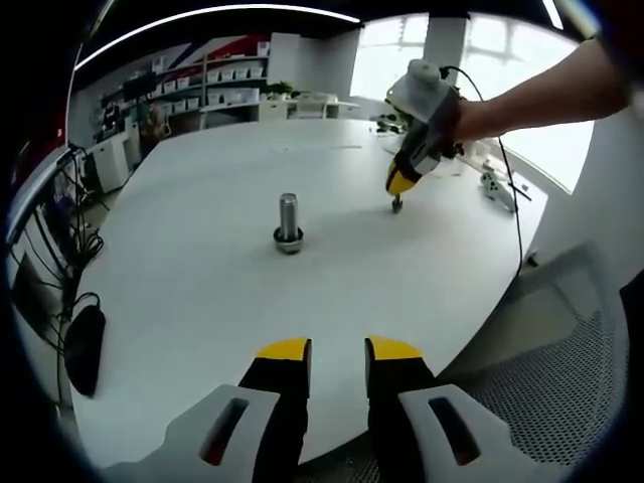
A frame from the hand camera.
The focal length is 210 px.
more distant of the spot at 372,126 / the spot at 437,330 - the spot at 372,126
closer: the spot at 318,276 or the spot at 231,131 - the spot at 318,276
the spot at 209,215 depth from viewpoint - 289 mm
